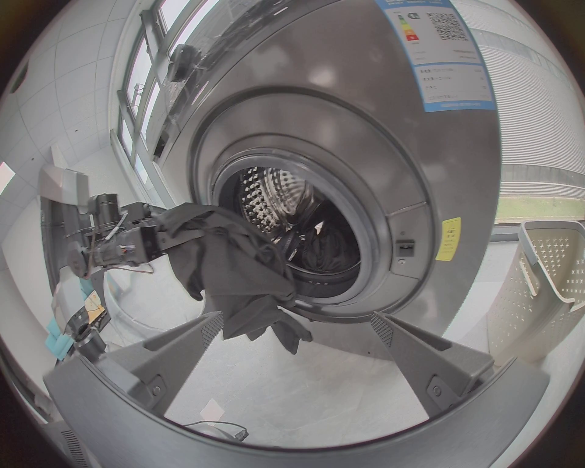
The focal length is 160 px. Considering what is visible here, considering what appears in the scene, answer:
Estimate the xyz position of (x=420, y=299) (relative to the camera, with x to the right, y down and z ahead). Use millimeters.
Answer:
(181, 93, 178)

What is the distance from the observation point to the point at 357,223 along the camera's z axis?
170 millimetres

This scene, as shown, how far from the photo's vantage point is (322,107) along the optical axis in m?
0.112

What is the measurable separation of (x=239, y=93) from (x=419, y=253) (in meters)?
0.263

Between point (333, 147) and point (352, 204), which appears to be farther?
point (352, 204)

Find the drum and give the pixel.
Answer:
(269, 195)

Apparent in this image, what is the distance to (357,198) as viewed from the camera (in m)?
0.155

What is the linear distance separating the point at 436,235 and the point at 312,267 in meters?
0.302

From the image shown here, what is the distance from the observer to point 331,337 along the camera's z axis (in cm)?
41.0

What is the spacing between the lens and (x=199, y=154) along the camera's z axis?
0.220 m

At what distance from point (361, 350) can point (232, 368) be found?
51.5 centimetres

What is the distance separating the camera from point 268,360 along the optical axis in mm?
504

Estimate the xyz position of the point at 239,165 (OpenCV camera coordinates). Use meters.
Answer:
(-0.073, -0.092, 0.199)

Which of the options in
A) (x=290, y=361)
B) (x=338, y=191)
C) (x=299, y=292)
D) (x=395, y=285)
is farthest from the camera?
(x=290, y=361)

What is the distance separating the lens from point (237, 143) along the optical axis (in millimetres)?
180

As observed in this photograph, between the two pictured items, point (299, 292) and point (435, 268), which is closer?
point (435, 268)

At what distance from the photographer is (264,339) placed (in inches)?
23.33

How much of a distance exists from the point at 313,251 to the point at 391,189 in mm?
326
